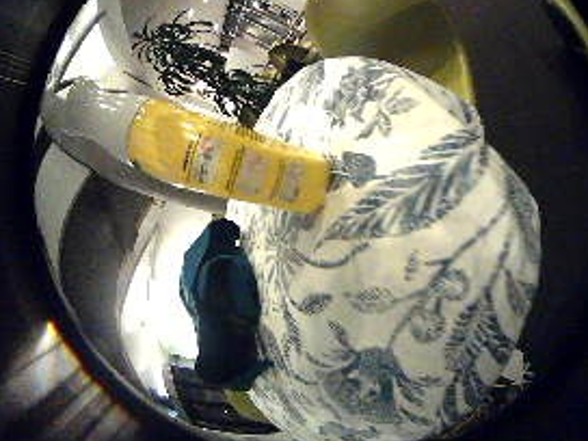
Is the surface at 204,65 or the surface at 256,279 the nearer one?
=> surface at 256,279
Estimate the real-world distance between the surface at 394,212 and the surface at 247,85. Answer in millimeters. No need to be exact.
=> 1916
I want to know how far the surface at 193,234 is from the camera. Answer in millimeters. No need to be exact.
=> 5345
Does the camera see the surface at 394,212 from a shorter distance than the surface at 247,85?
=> yes
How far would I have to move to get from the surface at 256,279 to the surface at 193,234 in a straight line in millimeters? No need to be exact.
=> 6107
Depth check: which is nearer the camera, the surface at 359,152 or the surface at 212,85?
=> surface at 359,152
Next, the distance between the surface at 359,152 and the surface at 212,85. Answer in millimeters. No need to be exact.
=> 2144
